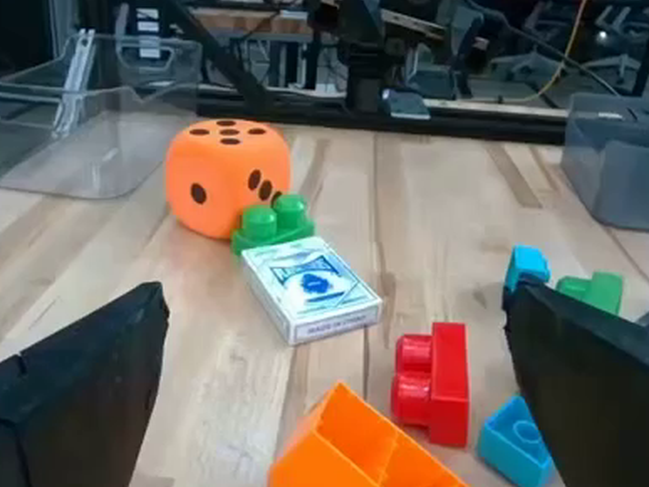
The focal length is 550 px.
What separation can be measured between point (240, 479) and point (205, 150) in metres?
0.248

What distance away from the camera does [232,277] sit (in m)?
0.404

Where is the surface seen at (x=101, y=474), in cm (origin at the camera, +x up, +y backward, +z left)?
(-3.3, -7.8, 3.2)

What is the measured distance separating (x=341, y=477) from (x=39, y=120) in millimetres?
402

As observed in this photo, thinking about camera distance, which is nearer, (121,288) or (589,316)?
(589,316)

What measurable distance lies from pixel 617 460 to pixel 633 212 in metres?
0.496

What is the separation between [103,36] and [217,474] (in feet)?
1.997

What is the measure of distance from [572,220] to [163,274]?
0.375 meters

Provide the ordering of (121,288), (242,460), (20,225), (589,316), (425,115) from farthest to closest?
1. (425,115)
2. (20,225)
3. (121,288)
4. (242,460)
5. (589,316)

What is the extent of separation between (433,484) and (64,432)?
0.195 meters

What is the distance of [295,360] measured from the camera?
0.333 m

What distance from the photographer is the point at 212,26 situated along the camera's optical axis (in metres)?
1.663

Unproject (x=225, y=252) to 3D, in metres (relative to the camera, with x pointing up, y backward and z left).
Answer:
(-0.007, -0.433, 0.079)

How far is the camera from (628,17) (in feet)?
13.729

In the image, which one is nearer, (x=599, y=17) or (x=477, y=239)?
(x=477, y=239)

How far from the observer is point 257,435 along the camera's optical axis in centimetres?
28.3

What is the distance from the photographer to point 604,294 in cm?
35.8

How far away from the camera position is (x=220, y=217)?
43.2 centimetres

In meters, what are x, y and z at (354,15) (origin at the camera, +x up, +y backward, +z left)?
(0.211, -0.500, -0.027)

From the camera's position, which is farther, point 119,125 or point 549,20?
point 549,20

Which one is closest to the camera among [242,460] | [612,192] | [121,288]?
[242,460]

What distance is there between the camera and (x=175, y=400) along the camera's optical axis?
29.8 cm

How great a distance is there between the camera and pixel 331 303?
1.163 ft
